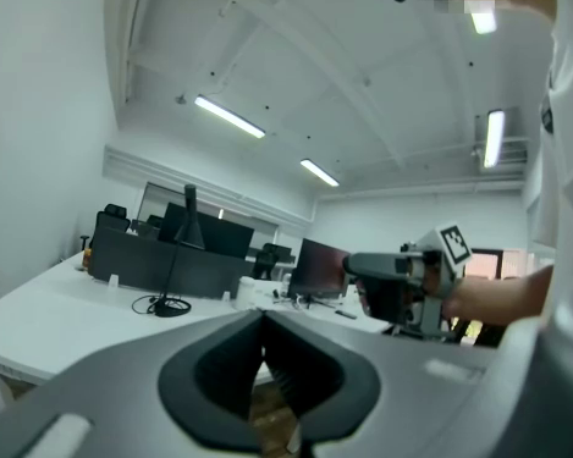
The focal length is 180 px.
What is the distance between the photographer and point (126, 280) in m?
0.645

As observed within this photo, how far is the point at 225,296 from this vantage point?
977 mm

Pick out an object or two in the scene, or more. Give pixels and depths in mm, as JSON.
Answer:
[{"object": "lamp", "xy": [189, 224], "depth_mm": 684}]

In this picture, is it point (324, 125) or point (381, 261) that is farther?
point (324, 125)

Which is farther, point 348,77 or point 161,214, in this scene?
point 161,214

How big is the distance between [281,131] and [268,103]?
0.751 m

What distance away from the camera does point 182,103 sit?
219.7 cm

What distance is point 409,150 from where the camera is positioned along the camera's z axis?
3.298 meters

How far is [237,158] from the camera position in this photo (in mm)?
3938

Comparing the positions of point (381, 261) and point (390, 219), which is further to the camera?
point (390, 219)

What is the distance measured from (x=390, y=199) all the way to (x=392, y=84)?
262.1 cm

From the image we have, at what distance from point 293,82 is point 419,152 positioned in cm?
267.2

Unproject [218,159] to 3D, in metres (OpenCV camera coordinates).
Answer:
(-1.445, -1.514, 3.635)

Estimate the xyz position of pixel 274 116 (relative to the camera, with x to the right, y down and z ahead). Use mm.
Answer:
(-182, -2105, 3128)

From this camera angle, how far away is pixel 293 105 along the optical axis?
281.8cm

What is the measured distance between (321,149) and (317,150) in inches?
4.68

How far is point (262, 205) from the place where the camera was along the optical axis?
13.937ft

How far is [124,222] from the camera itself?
6.854ft
